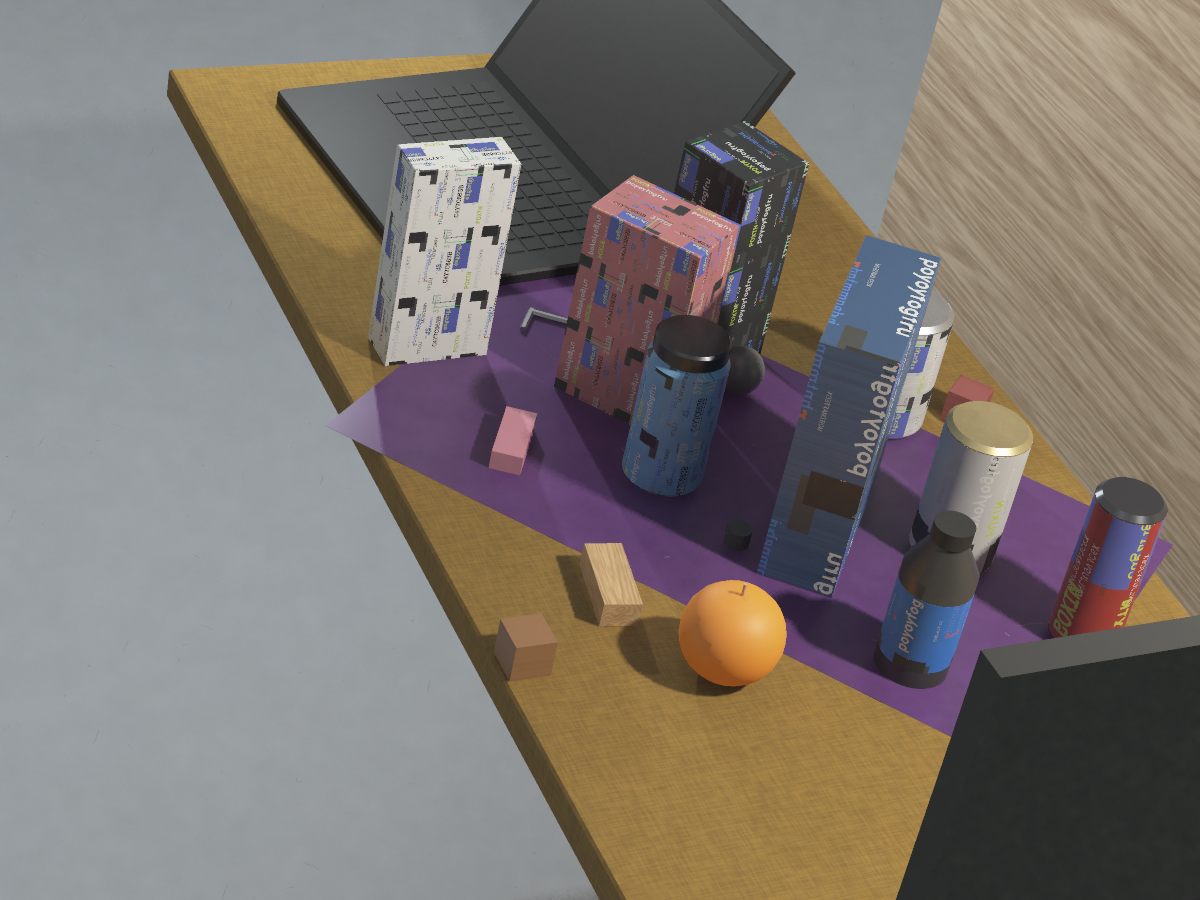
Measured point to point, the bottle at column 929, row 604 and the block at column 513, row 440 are 0.36 m apart.
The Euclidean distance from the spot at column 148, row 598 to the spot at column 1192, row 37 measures 1.38 m.
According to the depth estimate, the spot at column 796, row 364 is 2.27 m from the camera.
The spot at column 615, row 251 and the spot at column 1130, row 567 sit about 0.45 m from each other.
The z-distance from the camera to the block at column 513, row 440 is 2.09 m.
